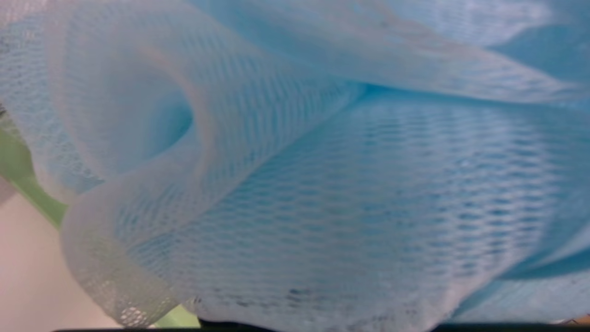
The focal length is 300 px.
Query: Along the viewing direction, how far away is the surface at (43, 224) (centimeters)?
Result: 23.8 cm
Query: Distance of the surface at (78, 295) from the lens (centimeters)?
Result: 24.4 cm
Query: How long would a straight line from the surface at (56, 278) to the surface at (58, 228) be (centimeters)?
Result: 4.2 cm
